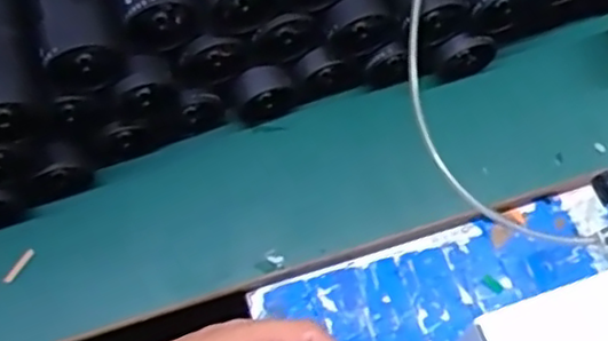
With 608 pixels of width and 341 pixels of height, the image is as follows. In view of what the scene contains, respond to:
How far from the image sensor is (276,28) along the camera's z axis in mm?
569

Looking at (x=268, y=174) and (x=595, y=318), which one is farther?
(x=268, y=174)

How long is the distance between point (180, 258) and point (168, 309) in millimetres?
42

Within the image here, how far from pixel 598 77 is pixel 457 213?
0.19 m

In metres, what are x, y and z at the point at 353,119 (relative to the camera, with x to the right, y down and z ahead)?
(0.043, -0.044, 0.644)

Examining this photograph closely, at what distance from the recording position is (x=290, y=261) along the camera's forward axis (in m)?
0.60

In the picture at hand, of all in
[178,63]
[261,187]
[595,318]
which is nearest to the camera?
[595,318]

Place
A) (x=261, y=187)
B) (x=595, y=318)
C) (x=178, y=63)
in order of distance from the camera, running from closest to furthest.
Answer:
(x=595, y=318), (x=178, y=63), (x=261, y=187)

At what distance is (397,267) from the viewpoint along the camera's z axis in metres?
0.61

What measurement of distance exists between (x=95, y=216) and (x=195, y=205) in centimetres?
8.2

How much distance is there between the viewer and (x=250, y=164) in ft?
2.07

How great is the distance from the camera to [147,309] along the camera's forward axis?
1.937 ft

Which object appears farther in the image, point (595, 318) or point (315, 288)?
point (315, 288)

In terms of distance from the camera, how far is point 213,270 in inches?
23.55

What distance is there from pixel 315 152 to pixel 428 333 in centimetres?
17.4

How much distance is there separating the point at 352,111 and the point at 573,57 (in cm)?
21.1

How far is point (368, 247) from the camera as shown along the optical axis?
60.7cm

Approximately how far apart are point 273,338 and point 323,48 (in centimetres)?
26.0

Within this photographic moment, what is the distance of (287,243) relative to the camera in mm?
601

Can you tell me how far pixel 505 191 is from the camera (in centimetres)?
61.8

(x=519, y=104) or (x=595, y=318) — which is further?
(x=519, y=104)

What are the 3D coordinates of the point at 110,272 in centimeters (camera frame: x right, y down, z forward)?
(-15.5, 8.2, 60.2)

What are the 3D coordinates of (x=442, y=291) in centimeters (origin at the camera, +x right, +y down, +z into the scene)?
(11.2, 9.7, 60.3)
